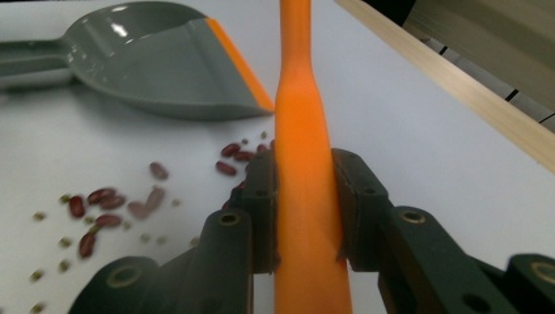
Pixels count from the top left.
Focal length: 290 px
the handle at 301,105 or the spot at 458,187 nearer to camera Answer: the handle at 301,105
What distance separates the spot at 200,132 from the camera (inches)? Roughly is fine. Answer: approx. 9 inches
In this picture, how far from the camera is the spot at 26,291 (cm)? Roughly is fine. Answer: approx. 14 centimeters
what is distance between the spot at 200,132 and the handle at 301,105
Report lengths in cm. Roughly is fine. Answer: approx. 15 centimeters
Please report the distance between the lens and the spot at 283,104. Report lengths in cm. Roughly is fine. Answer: approx. 10 centimeters
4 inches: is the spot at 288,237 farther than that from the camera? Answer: nope
